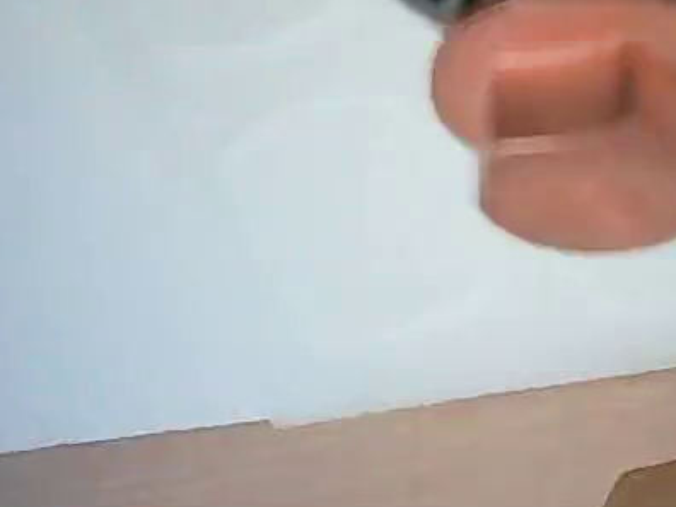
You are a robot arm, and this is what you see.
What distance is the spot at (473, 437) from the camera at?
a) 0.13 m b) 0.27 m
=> b
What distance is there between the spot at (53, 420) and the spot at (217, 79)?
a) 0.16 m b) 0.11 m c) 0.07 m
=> b
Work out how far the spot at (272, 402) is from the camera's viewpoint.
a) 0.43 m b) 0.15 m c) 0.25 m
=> c
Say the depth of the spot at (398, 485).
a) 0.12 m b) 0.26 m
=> b
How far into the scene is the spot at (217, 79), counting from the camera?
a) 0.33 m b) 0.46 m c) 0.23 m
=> c
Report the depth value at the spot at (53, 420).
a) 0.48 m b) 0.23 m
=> b
